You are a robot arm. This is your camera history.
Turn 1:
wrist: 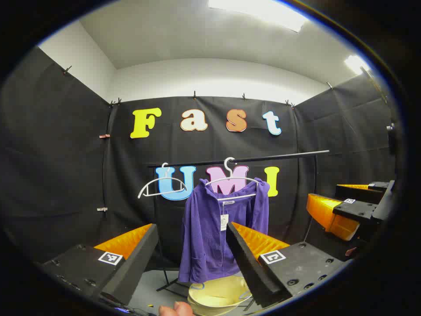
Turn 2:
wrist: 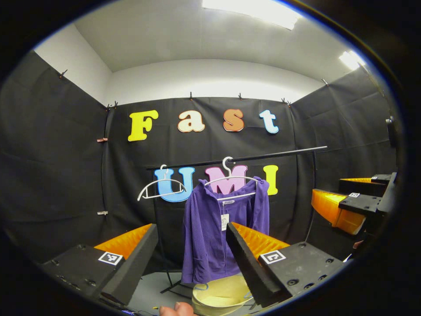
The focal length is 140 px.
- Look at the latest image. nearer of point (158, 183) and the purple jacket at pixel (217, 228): The purple jacket at pixel (217, 228).
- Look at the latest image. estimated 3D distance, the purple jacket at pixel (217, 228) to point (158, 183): 69.4cm.
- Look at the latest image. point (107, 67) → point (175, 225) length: 271.6cm.
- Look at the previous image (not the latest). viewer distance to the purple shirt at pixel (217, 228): 55.3cm.
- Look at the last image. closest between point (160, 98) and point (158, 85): Point (160, 98).
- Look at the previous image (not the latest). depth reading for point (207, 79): 165.3cm.
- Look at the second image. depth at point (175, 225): 104.3cm.
